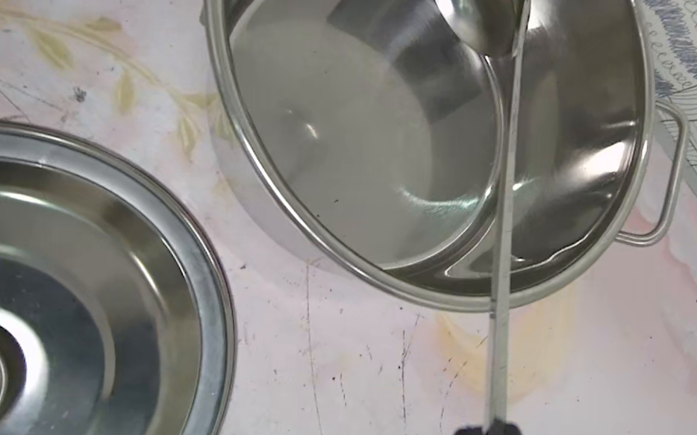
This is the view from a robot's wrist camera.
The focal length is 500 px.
estimated depth of pixel (571, 188) (inches): 12.9
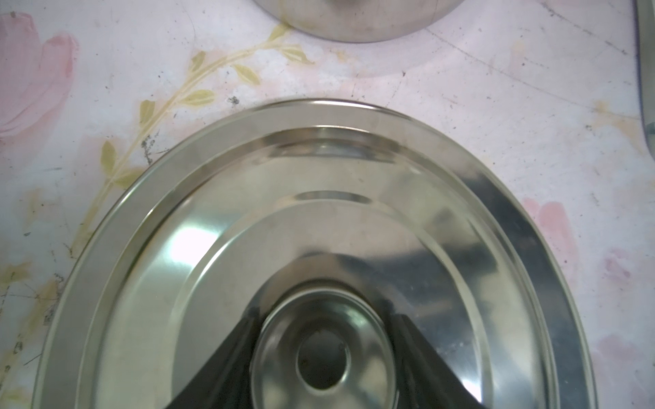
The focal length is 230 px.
estimated depth of pixel (326, 86) (inches): 7.4
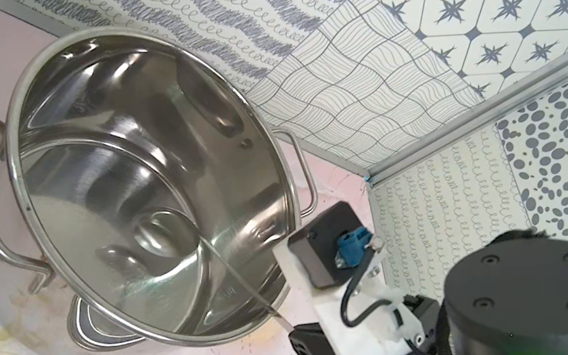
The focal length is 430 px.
estimated depth of pixel (160, 192) (inches): 21.0
